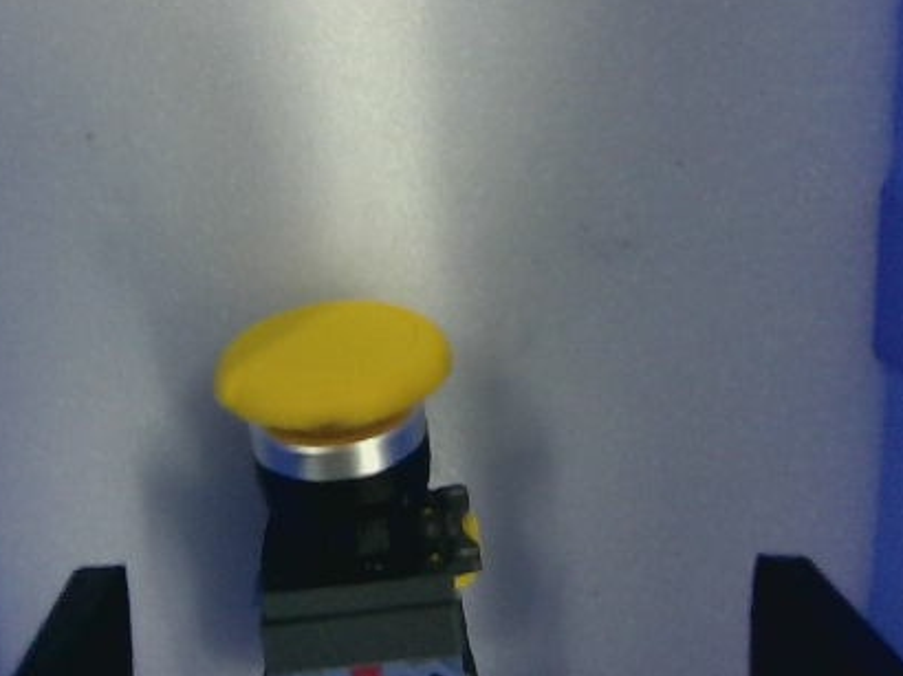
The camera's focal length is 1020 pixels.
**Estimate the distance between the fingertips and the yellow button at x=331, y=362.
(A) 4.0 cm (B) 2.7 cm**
(A) 4.0 cm

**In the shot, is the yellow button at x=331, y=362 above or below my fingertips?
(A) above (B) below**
(A) above

